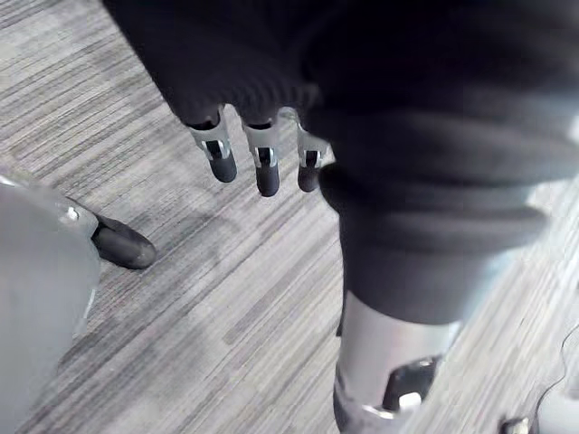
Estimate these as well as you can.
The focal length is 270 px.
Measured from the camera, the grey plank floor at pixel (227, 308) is 0.59 metres away.
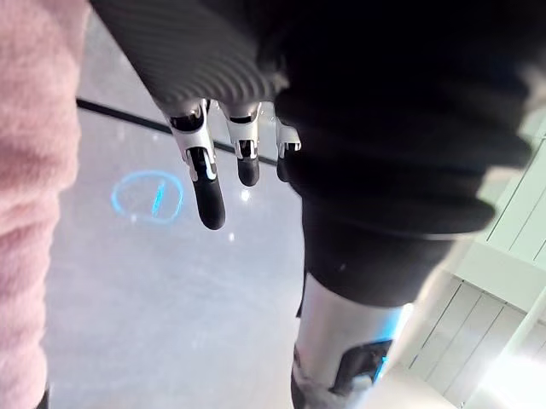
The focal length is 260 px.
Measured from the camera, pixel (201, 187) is 0.14 metres away.
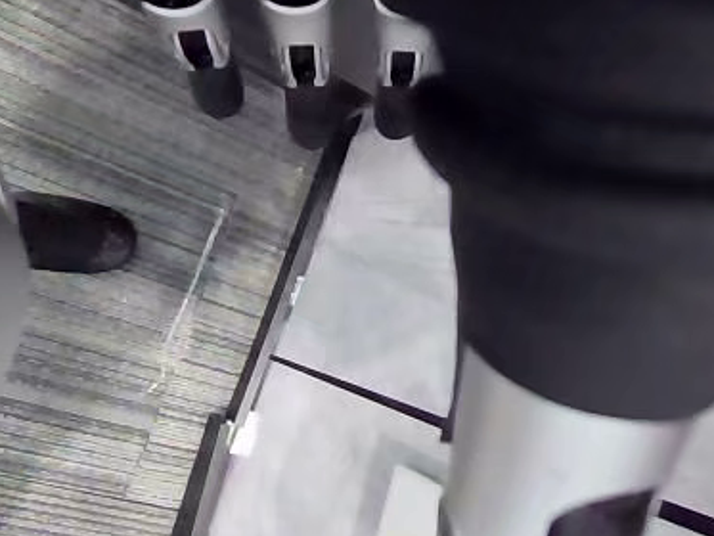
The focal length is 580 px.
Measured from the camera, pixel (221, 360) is 0.63 metres away.
